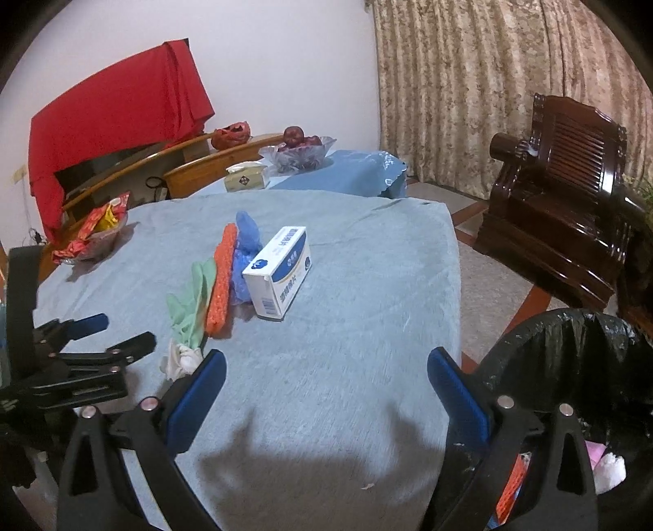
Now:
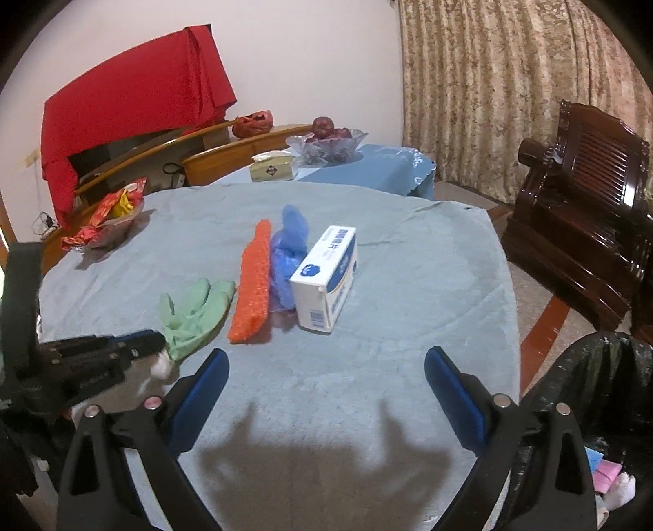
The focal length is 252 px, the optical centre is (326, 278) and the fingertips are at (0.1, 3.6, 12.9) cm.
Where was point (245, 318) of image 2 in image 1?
[213, 312]
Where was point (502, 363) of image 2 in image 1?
[438, 337]
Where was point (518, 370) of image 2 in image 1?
[456, 343]
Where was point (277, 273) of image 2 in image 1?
[236, 270]
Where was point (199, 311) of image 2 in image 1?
[178, 311]
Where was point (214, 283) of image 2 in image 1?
[191, 285]
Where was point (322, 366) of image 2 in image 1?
[275, 347]
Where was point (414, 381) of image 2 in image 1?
[356, 356]
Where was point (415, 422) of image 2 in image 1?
[357, 393]
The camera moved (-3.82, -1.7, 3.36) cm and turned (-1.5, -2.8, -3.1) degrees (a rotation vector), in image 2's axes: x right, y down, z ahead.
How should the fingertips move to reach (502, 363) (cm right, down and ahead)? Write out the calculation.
Match in image 1: (438, 337)
Lens distortion: too large to triangulate
Depth ≈ 15.5 cm
Right of the camera ≈ 14.0 cm
Down from the camera ≈ 6.7 cm
From the fingertips = (right, down, depth) - fingertips = (14.0, 6.7, 15.5) - (0.1, 3.6, 12.9) = (13.9, 3.1, 2.6) cm
Between the fingers? no
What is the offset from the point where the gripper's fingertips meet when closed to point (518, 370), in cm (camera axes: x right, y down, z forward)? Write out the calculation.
Match in image 1: (456, 343)
Lens distortion: too large to triangulate
Depth ≈ 14.4 cm
Right of the camera ≈ 15.1 cm
Down from the camera ≈ 7.2 cm
From the fingertips = (right, down, depth) - fingertips = (15.1, 7.2, 14.4) - (0.1, 3.6, 12.9) = (15.0, 3.6, 1.5) cm
Between the fingers? no
